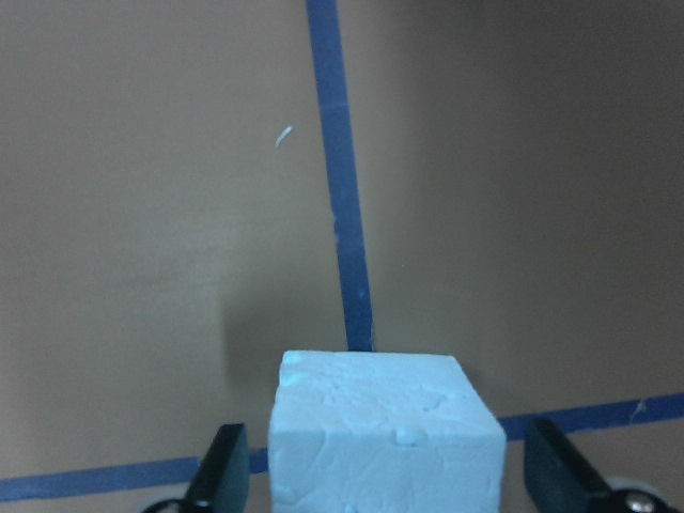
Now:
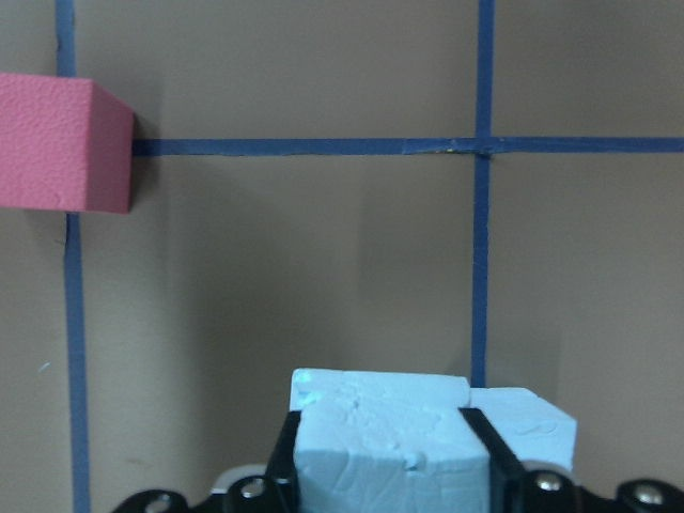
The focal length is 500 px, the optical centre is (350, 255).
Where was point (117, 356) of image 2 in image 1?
[411, 133]
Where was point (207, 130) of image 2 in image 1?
out of view
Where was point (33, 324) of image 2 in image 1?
[273, 86]
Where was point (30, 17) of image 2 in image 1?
out of view
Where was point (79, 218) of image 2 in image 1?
out of view
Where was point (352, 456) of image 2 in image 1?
moved
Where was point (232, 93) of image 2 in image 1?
out of view
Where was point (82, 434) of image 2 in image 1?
[360, 269]
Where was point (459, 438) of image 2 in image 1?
moved
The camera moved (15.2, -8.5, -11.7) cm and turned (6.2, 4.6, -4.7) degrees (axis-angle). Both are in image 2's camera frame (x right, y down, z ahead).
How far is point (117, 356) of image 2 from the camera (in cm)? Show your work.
Match in image 1: (411, 133)
Lens distortion: small
Without the rotation = (411, 133) rotated by (-6.2, -4.6, 4.7) degrees = (377, 193)
Shift in x = 377 - 117 = 260 px
Pixels from centre = 377 - 350 = 27 px
Depth = (focal length * move right - pixels from centre * move ahead) / shift = (500 * 15.2 - 27 * (-11.7)) / 260 = (7600 - (-315.9)) / 260 = 7915.9 / 260 = 30.4 cm
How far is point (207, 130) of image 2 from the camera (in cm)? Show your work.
Match in image 1: out of view, so can't triangulate
Depth by eye: about 29.5 cm
